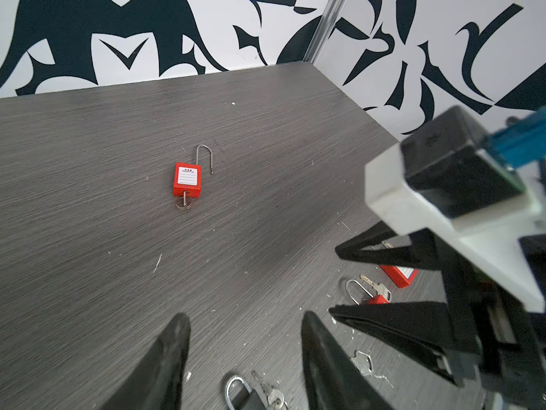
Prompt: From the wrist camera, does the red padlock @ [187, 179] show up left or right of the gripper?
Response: Left.

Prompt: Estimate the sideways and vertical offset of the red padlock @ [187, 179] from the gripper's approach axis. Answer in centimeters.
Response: Left by 7.8 cm, then down by 4.4 cm.

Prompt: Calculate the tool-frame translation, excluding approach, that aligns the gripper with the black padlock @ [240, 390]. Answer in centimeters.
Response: Left by 0.2 cm, then down by 18.8 cm.

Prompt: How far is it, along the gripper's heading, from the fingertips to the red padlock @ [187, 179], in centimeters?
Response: About 25.0 cm.

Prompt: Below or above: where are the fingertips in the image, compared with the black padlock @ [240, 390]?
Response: Above.

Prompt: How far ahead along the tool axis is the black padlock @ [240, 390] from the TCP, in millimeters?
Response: About 66 mm.

